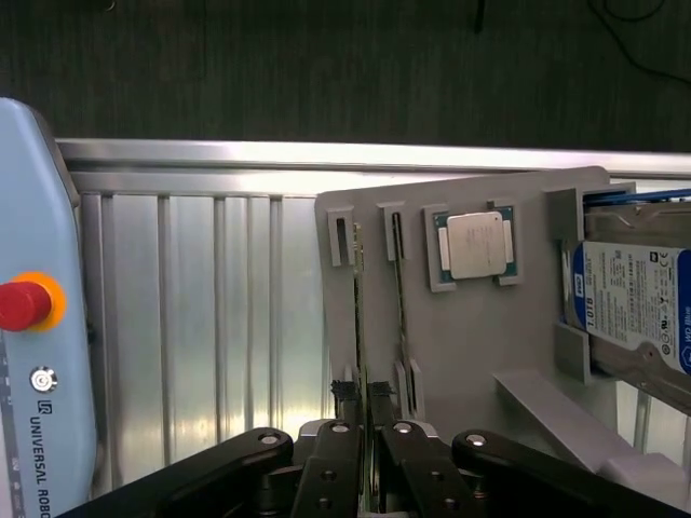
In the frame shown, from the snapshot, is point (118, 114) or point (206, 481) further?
point (118, 114)

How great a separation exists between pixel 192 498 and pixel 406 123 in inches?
45.03

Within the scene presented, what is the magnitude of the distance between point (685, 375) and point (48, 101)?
4.516 feet

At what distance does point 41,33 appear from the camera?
108.2 centimetres

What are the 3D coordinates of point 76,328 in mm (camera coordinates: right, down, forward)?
(-168, 40, 263)

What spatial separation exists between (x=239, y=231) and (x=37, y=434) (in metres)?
0.183

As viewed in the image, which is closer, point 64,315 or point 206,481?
point 206,481

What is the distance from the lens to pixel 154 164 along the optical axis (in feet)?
0.978

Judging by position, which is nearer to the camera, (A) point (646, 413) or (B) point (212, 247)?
(B) point (212, 247)

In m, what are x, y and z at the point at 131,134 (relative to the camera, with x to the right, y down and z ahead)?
(-0.560, -0.340, 1.106)

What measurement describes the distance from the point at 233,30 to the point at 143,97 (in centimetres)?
29.4

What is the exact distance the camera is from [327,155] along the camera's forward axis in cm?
29.8

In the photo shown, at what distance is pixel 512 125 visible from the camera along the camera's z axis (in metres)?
1.136

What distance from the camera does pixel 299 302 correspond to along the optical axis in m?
0.307

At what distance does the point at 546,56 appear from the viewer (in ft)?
3.702

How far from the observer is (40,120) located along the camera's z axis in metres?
0.262

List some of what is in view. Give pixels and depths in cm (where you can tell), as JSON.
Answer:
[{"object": "grey parts tray", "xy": [518, 356], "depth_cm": 30.6}, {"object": "hard drive", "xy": [632, 296], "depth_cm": 22.7}, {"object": "pendant", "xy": [32, 324], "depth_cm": 24.5}, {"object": "ram", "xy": [358, 313]}]

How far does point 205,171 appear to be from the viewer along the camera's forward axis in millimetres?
302
